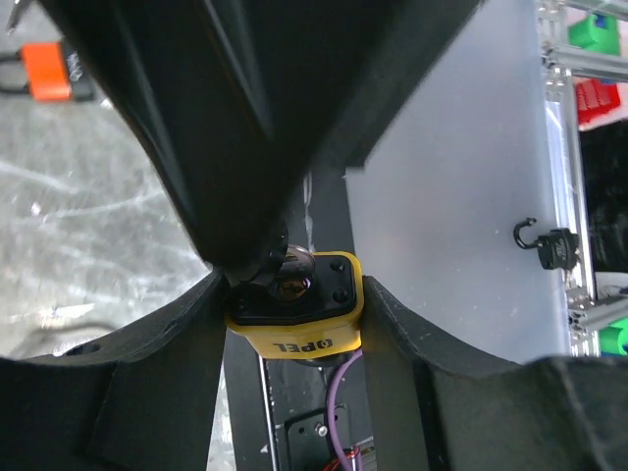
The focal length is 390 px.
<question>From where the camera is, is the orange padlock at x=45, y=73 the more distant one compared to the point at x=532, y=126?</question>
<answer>no</answer>
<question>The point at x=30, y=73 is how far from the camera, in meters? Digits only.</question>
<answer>0.29</answer>
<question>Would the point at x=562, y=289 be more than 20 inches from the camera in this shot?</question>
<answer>yes</answer>
